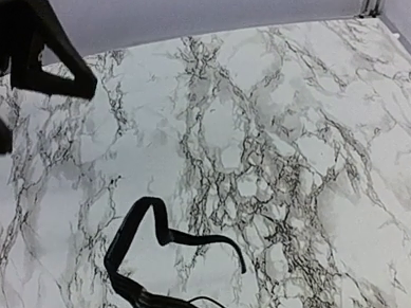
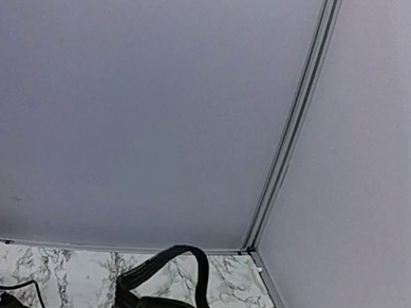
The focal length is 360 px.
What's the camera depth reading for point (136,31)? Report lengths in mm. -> 687 mm
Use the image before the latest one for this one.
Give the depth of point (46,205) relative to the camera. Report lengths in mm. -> 394 mm
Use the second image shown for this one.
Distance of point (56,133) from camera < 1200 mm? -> yes
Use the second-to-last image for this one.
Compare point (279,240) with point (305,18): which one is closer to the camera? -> point (279,240)
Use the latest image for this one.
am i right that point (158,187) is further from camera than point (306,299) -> yes
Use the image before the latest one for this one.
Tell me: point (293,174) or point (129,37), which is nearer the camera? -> point (293,174)
